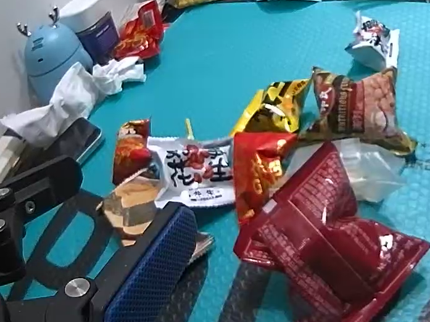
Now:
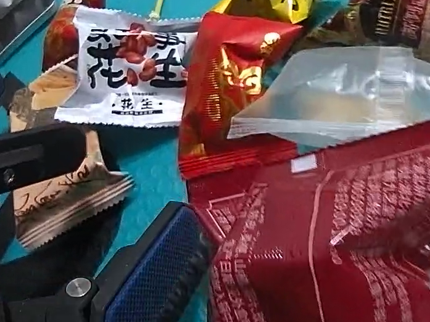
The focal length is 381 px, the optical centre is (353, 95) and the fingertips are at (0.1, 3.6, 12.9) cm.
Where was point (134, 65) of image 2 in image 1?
[198, 170]
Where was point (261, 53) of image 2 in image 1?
[277, 152]
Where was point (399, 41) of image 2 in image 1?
[352, 132]
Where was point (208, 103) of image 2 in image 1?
[254, 185]
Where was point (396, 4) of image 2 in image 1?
[346, 111]
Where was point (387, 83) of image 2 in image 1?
[346, 159]
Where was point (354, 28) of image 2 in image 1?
[325, 130]
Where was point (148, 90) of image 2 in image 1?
[209, 184]
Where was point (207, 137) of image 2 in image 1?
[255, 205]
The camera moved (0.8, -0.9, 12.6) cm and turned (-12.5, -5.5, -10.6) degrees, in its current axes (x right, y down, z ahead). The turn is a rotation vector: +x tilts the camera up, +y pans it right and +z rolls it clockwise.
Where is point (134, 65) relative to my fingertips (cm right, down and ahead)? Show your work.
Same point in image 1: (198, 170)
Lens distortion: too large to triangulate
Depth ≈ 15.7 cm
Right of the camera ≈ -10.3 cm
Down from the camera ≈ -1.4 cm
From the fingertips = (right, down, depth) - fingertips = (-10.3, -1.4, 15.7) - (0.1, 3.6, 12.9) = (-10.4, -5.0, 2.8) cm
Would closing now pinch that exact spot? no
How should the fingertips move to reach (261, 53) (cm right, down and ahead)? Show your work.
Same point in image 1: (277, 152)
Lens distortion: small
Without the rotation = (277, 152) rotated by (12.5, 5.5, 10.6) degrees = (313, 57)
Shift in x = 313 - 261 = 52 px
Pixels from centre = 313 - 353 = -40 px
Depth = (focal length · move right - pixels from centre · move ahead) / shift = (381 · 0.8 - (-40) · 12.6) / 52 = (304.8 - (-504)) / 52 = 808.8 / 52 = 15.6 cm
Right of the camera ≈ -3.9 cm
Down from the camera ≈ -1.8 cm
From the fingertips = (right, down, depth) - fingertips = (-3.9, -1.8, 15.6) - (0.1, 3.6, 12.9) = (-4.0, -5.4, 2.7) cm
Would closing now pinch that exact spot? no
